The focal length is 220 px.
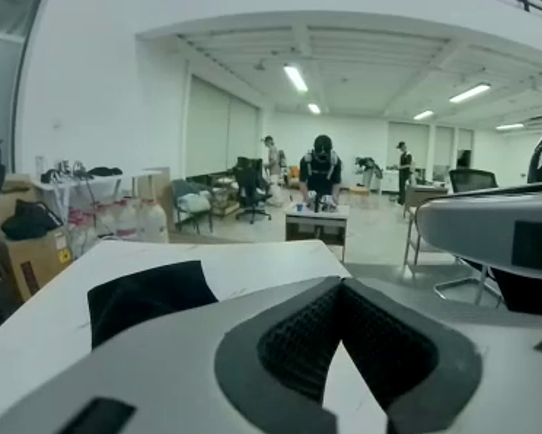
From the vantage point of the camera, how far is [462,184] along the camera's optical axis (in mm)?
1169

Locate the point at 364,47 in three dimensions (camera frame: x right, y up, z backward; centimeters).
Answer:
(119.1, 235.9, -228.8)

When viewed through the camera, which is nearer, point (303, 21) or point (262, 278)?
point (262, 278)

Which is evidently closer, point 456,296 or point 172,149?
point 456,296

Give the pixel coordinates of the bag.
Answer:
(144, 296)

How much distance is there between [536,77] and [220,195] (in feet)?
20.056

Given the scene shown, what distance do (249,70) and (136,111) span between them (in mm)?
2409

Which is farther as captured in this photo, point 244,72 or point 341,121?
point 341,121

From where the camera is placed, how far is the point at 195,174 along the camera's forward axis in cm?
419.0

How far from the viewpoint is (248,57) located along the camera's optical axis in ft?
10.546

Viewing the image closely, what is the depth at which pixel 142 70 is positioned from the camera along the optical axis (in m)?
2.388

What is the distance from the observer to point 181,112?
330.2cm

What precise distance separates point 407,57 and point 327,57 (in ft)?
4.151

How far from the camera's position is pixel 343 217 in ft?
6.511

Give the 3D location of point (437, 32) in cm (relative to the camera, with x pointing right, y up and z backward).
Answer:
(155.9, 181.3, -126.4)

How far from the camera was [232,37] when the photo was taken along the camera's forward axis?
2.550 m

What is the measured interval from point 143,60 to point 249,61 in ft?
6.013

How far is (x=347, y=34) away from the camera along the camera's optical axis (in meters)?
2.056
